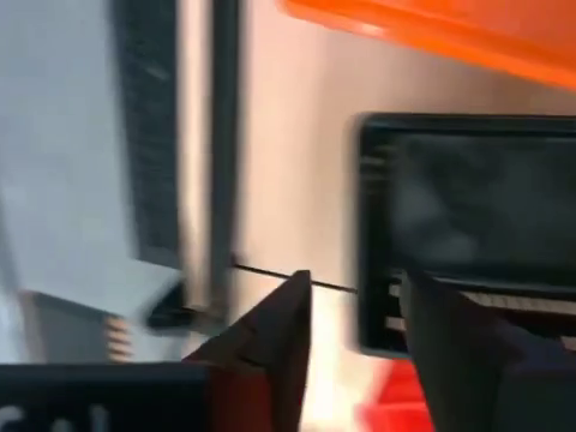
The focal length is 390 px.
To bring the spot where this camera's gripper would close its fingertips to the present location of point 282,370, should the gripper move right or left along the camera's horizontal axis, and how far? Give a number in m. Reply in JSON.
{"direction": "left", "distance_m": 0.020}

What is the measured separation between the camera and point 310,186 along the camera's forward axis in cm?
26.3

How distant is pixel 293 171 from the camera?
260 millimetres

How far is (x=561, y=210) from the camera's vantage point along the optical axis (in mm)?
190

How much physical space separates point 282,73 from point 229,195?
0.090m

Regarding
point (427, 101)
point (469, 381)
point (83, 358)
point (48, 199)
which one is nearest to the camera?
point (469, 381)

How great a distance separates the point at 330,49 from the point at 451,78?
70 millimetres

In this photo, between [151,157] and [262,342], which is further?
[151,157]

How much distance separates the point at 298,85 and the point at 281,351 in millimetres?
197

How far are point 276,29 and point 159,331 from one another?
0.791ft

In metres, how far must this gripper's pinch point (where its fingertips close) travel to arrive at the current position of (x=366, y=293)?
0.101

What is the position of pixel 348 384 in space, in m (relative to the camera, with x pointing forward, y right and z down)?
(0.330, 0.053, 0.146)

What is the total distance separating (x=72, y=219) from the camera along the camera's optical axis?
0.346 metres

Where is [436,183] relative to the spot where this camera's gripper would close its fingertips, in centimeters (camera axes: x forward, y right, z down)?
(9.8, 6.2, -3.8)

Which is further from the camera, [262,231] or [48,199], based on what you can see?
[48,199]

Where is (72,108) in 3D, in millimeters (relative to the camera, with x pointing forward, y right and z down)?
(302, -159, -80)

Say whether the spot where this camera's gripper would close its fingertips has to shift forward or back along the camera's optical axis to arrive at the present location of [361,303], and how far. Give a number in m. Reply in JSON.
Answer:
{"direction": "forward", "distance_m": 0.093}

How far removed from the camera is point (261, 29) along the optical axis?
0.225 meters

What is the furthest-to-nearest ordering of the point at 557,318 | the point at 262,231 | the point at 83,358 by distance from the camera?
the point at 83,358 > the point at 262,231 > the point at 557,318

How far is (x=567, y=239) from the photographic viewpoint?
19.3 cm

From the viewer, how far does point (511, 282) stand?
209 millimetres

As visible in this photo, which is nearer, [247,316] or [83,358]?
[247,316]

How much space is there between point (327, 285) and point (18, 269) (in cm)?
30.5

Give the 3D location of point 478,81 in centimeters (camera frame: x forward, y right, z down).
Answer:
(19.3, 9.8, -7.0)

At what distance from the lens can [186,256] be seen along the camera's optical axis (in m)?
0.312

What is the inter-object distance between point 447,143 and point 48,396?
197 mm

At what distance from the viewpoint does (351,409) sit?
341mm
